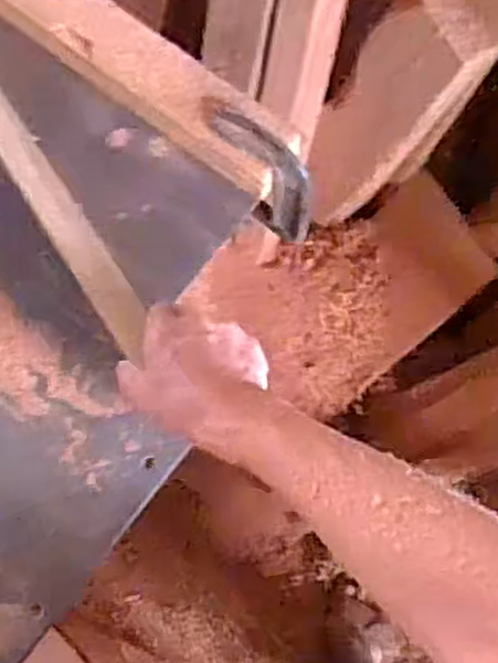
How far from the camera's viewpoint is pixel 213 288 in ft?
3.67

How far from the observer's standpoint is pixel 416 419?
112.2 cm

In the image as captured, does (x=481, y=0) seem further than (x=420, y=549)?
Yes

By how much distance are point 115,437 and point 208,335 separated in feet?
0.44

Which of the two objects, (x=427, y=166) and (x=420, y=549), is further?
(x=427, y=166)

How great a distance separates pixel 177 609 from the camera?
1.24 meters

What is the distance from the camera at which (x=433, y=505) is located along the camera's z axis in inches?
14.53

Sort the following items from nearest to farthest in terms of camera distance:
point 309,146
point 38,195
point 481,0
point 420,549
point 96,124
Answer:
point 420,549
point 38,195
point 96,124
point 481,0
point 309,146

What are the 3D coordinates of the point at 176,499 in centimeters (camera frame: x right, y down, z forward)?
(-12.4, 28.7, 128.4)

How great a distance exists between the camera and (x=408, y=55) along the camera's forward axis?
85.5cm

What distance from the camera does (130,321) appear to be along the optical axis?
0.62 m

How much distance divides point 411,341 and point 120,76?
0.59 meters

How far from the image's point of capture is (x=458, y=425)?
1.10 m

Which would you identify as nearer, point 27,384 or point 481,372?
point 27,384

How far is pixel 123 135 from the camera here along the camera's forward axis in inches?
27.35

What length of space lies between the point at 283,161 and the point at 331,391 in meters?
0.56

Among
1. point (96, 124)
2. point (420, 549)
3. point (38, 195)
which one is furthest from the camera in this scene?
point (96, 124)

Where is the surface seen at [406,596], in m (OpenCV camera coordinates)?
(0.076, 0.128, 0.367)

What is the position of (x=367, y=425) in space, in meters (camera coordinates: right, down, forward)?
(0.170, 0.142, 1.143)

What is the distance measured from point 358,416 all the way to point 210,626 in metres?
0.43

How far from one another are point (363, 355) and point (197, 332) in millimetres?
587

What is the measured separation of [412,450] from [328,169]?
409 millimetres

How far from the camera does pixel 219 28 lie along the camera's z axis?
943 millimetres
